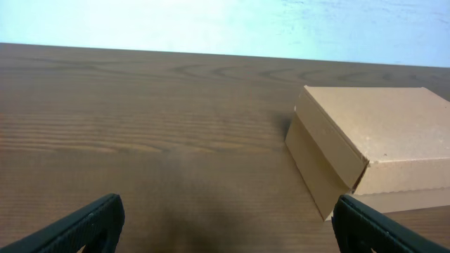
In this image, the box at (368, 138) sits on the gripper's right.
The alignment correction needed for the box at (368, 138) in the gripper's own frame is 137 millimeters right and 34 millimeters down.
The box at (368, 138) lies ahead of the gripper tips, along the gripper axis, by 121 millimeters.
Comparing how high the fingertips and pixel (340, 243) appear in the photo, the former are higher.
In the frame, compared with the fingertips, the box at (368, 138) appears higher.
